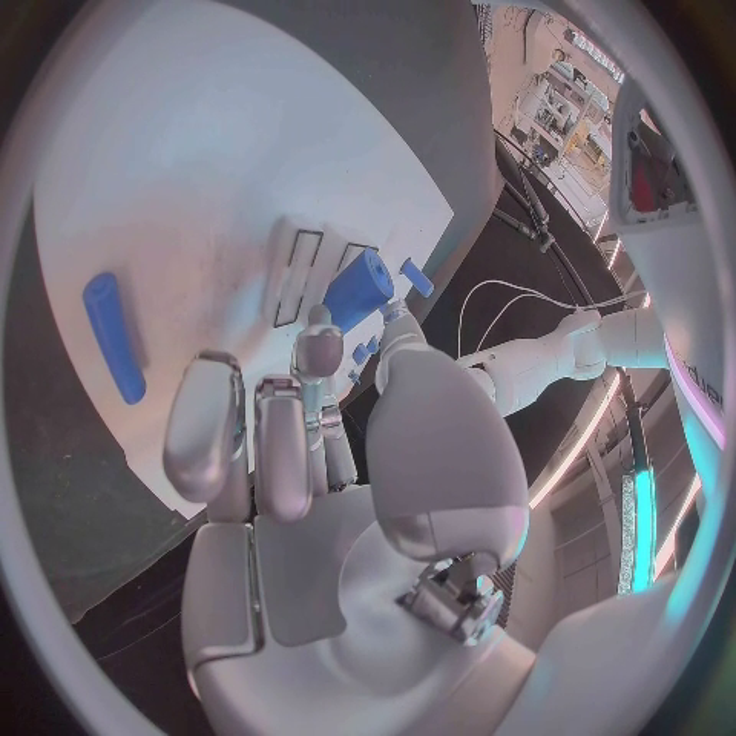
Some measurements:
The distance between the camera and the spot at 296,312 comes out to 136 millimetres.
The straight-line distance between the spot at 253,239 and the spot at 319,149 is 50 millimetres.
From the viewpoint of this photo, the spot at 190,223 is 59 millimetres away.
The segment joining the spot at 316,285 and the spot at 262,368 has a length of 77 millimetres.
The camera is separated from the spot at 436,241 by 288 millimetres.
